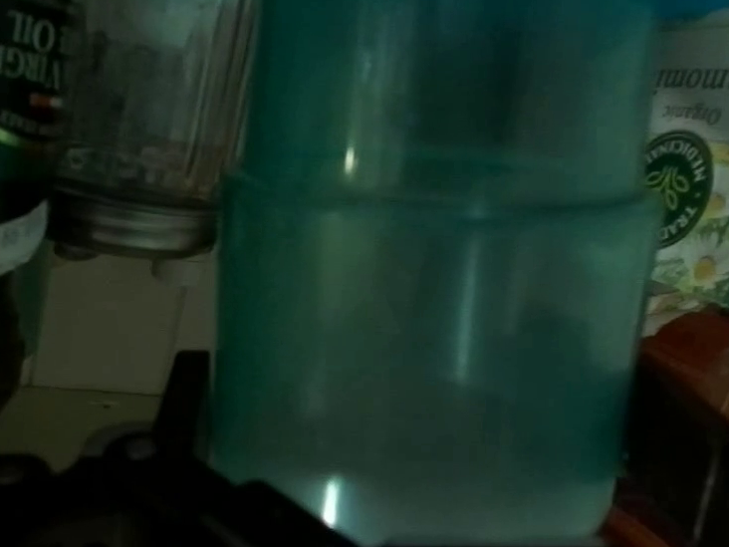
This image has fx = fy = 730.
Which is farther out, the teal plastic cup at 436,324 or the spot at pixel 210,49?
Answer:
spot at pixel 210,49
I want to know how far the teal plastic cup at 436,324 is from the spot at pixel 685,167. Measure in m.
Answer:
0.165
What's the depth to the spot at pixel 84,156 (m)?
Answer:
0.195
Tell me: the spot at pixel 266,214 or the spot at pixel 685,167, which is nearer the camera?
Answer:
spot at pixel 266,214
